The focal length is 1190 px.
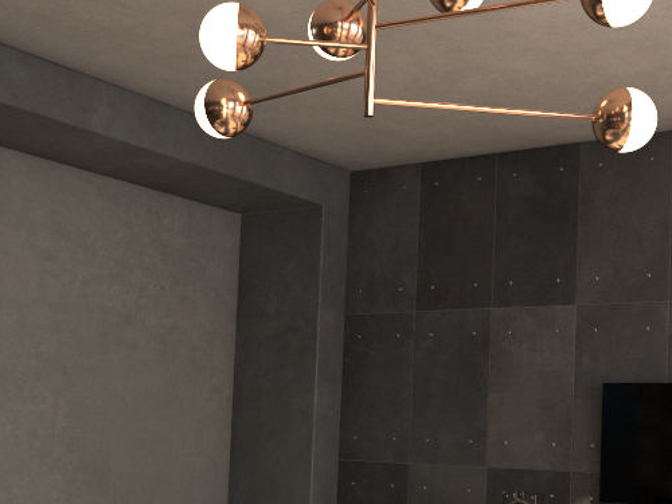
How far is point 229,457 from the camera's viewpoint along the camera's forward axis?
8347 mm

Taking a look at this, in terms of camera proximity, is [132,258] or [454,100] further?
[132,258]

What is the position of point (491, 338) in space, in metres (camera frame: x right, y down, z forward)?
(1.00, 0.55, 7.61)

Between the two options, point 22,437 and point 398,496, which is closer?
point 22,437

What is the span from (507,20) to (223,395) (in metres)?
3.85

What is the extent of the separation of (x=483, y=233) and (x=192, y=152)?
1.96 metres

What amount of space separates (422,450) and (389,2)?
3432mm

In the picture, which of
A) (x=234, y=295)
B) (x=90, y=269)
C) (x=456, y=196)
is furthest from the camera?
(x=234, y=295)

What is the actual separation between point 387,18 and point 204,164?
207cm

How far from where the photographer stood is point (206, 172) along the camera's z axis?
7390 millimetres

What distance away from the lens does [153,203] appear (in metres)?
7.93

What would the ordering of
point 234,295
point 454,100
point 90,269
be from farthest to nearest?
point 234,295 → point 90,269 → point 454,100

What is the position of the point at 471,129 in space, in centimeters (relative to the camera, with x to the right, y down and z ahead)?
(82, -73, 731)

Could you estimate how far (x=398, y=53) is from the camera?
600 centimetres

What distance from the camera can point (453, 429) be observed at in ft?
25.1

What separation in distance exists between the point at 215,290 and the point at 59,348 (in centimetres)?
148

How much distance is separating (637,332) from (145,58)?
3.23 metres

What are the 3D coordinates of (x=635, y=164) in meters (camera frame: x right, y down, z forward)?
(1.79, -0.52, 7.23)

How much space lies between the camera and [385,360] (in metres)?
8.06

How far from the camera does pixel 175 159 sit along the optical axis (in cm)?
708

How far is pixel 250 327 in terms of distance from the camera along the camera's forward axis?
8430mm

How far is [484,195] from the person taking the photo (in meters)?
7.81

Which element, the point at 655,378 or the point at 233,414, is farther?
the point at 233,414
